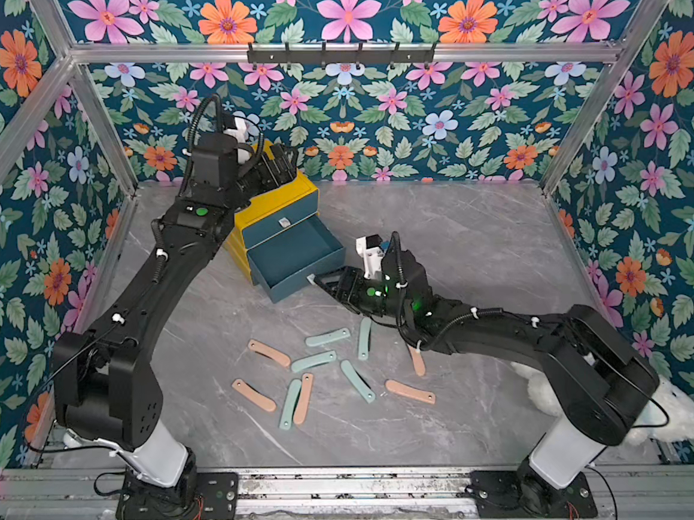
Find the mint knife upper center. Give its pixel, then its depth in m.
(344, 333), 0.938 m
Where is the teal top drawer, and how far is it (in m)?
(274, 223), 0.881 m
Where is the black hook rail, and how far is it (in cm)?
(397, 56), 91.4 cm
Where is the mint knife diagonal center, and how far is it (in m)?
(365, 390), 0.866 m
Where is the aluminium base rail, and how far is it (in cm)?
(268, 496), 76.3 cm
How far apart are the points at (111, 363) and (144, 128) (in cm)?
80.9
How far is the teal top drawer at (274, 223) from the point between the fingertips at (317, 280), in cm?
14.2
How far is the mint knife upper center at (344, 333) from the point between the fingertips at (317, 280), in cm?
16.1
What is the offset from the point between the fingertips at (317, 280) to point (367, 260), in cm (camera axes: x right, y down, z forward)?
9.3, -4.2, -4.7
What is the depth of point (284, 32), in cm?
93.0
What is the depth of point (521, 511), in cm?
73.2
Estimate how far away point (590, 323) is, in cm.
50.2
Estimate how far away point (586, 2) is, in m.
0.885
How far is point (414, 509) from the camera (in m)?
0.742
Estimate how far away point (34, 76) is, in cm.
86.6
